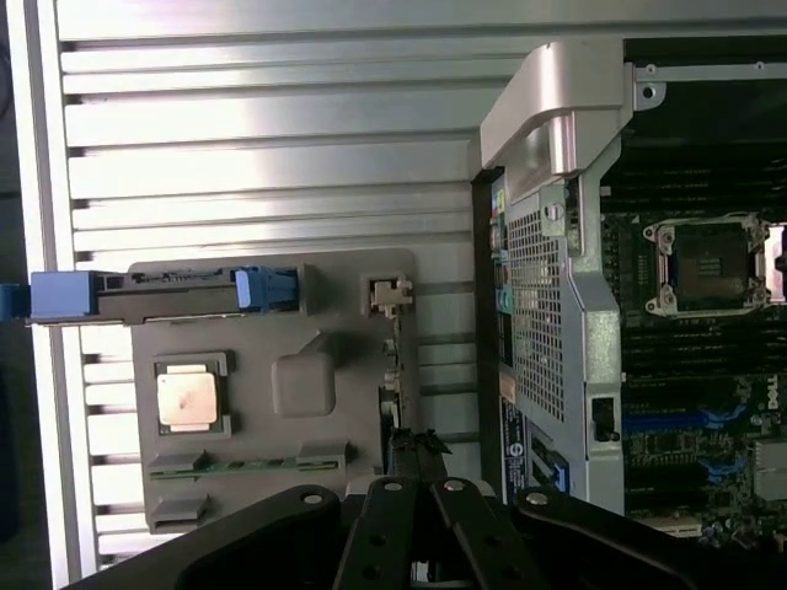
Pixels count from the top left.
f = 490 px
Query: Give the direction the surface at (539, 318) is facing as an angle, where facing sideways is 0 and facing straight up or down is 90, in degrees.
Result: 1
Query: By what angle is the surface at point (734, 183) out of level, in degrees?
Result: 1
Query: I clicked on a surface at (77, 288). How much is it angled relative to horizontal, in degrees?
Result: 5
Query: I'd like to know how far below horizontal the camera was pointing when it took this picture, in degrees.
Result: 88
